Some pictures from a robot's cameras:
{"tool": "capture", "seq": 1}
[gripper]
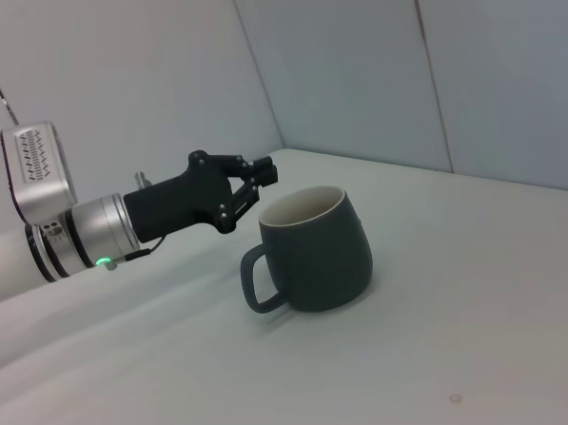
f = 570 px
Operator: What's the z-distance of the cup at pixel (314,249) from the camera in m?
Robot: 0.477
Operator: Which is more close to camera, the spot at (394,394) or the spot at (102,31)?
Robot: spot at (394,394)
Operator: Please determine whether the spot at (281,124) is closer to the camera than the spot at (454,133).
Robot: No.
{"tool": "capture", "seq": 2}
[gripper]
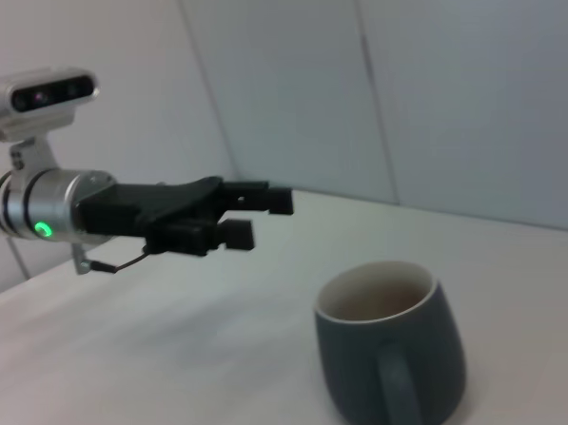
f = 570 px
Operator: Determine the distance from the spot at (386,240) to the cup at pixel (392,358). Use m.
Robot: 0.317
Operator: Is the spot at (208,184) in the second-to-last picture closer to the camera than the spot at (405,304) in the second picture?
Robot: No.
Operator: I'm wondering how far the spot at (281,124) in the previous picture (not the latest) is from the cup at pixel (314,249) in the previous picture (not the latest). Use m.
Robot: 0.537
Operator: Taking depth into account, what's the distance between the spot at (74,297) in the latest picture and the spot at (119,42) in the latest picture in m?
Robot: 0.396
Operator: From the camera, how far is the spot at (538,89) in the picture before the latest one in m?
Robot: 0.537
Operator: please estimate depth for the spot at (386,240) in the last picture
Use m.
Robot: 0.639
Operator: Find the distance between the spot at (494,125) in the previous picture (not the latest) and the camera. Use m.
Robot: 0.598
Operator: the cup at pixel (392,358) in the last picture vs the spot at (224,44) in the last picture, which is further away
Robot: spot at (224,44) in the last picture
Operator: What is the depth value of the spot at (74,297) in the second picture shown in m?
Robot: 0.742
